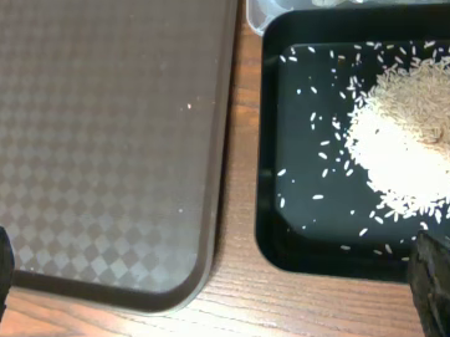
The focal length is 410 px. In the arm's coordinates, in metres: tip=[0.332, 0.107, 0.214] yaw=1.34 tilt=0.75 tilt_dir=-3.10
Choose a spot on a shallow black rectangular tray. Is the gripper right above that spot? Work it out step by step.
Shallow black rectangular tray: at (303, 229)
Where the gripper would land: (279, 247)
Error right in the image ≈ 0.018 m
Error up in the image ≈ 0.014 m
Image right, in the arm's axes = (cos(yaw), sin(yaw)) = (cos(1.34), sin(1.34)) = (0.229, 0.973)
Image up, in the arm's axes = (-sin(yaw), cos(yaw)) = (-0.973, 0.229)
Move = error right × image right + error up × image up = 0.018 × (0.229, 0.973) + 0.014 × (-0.973, 0.229) = (-0.010, 0.021) m
Goal = tip + move = (0.332, 0.107) + (-0.010, 0.021) = (0.322, 0.128) m
Length of the move = √((-0.010)² + 0.021²) = 0.023 m
Lined up (within 0.02 m)? 0.023 ≥ 0.02, so no
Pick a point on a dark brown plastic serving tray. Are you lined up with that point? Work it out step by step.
Dark brown plastic serving tray: at (72, 148)
Where the gripper would land: (279, 247)
Error right in the image ≈ -0.179 m
Error up in the image ≈ 0.083 m
Image right, in the arm's axes = (cos(yaw), sin(yaw)) = (cos(1.34), sin(1.34)) = (0.229, 0.973)
Image up, in the arm's axes = (-sin(yaw), cos(yaw)) = (-0.973, 0.229)
Move = error right × image right + error up × image up = -0.179 × (0.229, 0.973) + 0.083 × (-0.973, 0.229) = (-0.122, -0.155) m
Goal = tip + move = (0.332, 0.107) + (-0.122, -0.155) = (0.210, -0.048) m
Length of the move = √((-0.122)² + (-0.155)²) = 0.197 m
Lined up (within 0.02 m)? 0.197 ≥ 0.02, so no
